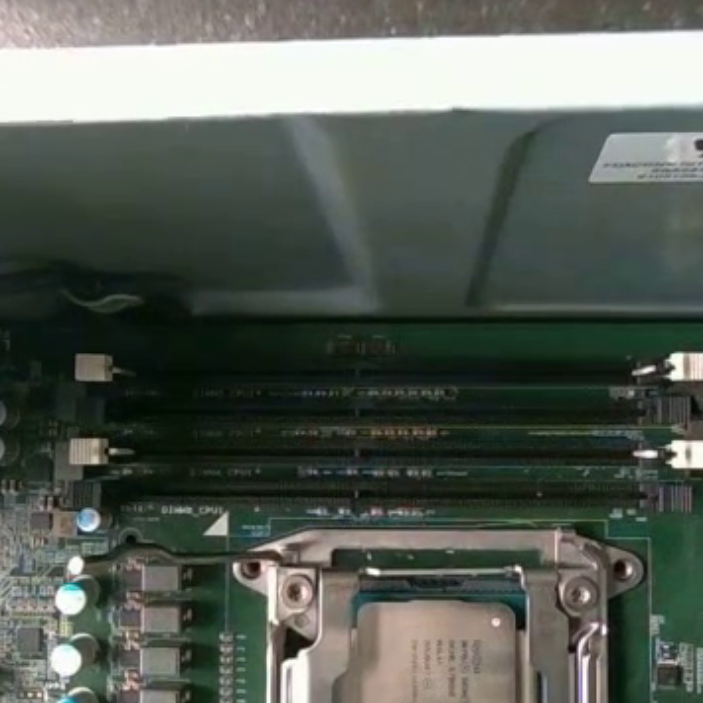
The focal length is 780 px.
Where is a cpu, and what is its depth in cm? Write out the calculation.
Pixel: (439, 684)
Edge pixels: (332, 693), (520, 693)
Apparent size = 520 - 332 = 188 px
Actual size: about 4.6 cm
Depth = focal length * actual size / apparent size = 780 * 4.6 / 188 = 19.1 cm
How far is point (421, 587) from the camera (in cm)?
19.4
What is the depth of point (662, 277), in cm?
16.3
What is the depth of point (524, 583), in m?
0.19
